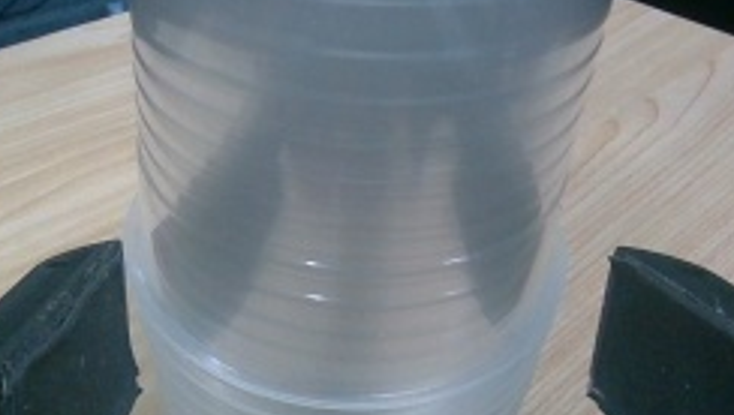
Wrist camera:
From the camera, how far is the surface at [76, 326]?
0.076 m
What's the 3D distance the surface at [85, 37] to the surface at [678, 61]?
0.325 m
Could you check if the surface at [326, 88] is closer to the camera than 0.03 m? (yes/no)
no
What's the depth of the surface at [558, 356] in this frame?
0.209 m
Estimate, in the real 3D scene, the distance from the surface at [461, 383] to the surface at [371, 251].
0.025 m
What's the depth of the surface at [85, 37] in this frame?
0.359 m
